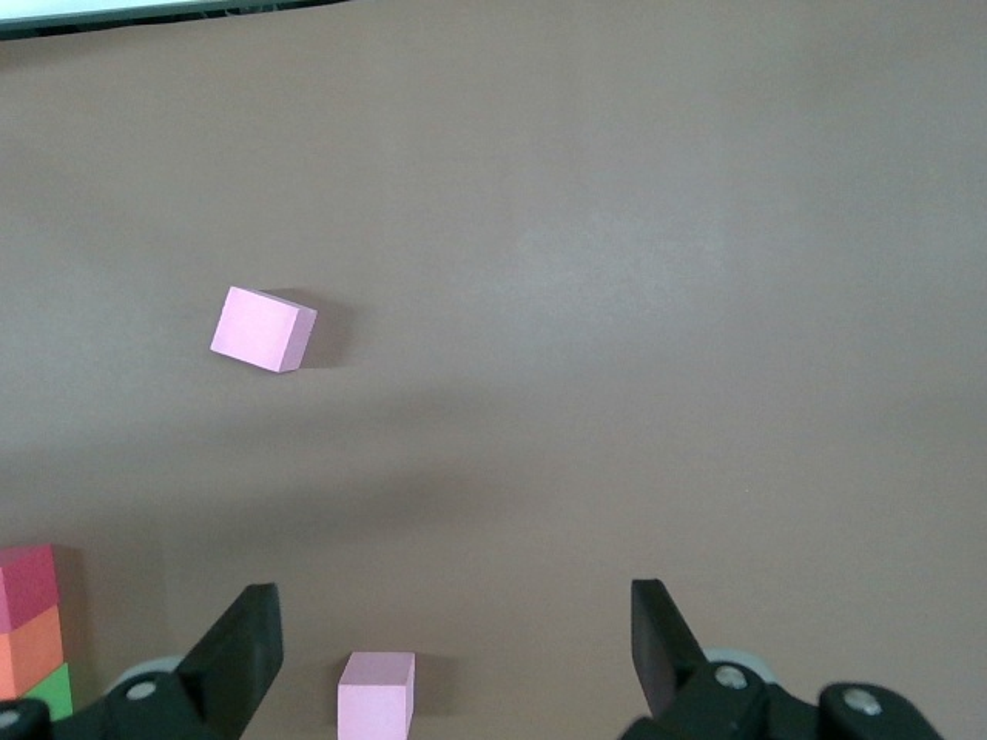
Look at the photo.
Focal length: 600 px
> How wide does the hand have to open to take the pink cube at pixel <266, 330>? Say it as you would aloud.
Seven centimetres
> In this picture, how far from the camera is the green block at pixel <53, 685>? Say it as you would aloud.
Fifty-seven centimetres
